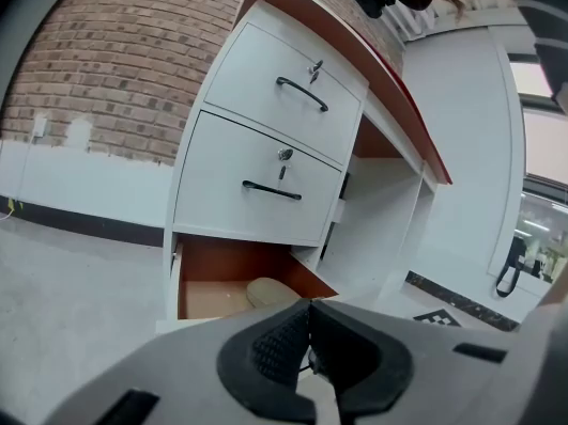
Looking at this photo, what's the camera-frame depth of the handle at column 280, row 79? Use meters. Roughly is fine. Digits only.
0.22
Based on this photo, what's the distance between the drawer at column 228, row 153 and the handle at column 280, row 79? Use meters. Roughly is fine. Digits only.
0.15
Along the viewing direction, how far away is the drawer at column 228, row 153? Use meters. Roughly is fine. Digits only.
0.23
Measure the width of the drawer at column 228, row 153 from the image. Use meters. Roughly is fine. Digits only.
0.18
